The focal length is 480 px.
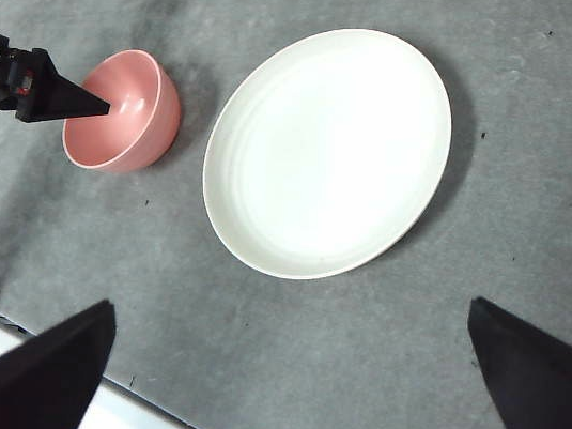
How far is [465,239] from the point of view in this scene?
1.015 feet

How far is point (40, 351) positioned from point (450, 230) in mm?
269

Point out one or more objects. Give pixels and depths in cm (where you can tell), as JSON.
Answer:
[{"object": "empty plate", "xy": [326, 152], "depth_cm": 37.1}, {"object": "bowl", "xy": [139, 120]}]

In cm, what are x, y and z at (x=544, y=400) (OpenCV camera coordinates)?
(4.9, 3.5, 9.2)

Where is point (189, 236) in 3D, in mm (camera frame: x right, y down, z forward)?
(-83, 19, 420)

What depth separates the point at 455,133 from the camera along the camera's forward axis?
334 millimetres

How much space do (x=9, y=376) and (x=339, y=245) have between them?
0.27m

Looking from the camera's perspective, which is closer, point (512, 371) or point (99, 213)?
point (512, 371)

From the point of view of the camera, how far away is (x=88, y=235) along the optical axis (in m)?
0.48

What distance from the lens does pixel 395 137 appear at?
34.8 cm

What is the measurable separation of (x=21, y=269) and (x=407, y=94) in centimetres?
42.9

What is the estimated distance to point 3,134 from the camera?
620 millimetres

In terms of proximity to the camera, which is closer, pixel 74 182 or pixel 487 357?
pixel 487 357

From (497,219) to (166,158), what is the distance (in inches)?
11.86

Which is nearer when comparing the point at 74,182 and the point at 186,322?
the point at 186,322

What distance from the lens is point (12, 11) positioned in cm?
72.1

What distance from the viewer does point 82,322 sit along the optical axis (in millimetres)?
109

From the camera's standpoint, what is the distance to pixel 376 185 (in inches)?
13.49
